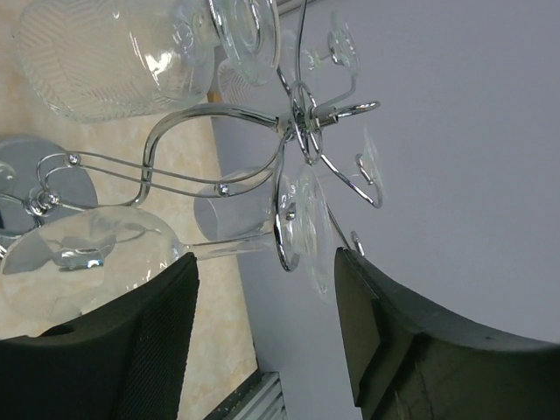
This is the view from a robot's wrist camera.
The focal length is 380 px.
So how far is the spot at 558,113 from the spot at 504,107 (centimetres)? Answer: roughly 7.3 cm
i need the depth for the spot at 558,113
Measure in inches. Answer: About 22.8 in.
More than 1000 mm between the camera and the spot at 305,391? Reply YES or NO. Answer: NO
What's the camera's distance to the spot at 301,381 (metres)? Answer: I'd estimate 0.788 m.
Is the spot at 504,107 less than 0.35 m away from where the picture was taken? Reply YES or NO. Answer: NO
